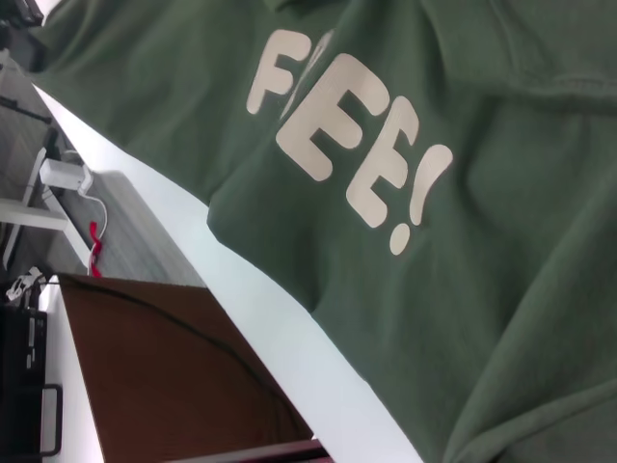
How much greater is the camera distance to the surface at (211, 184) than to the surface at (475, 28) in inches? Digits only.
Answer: 4.0
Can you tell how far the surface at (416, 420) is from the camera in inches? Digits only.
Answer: 9.2
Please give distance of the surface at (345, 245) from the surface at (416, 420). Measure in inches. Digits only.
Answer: 3.3
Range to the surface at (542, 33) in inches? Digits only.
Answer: 8.7
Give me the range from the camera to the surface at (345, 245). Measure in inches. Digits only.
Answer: 10.7
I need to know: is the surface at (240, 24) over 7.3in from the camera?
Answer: Yes
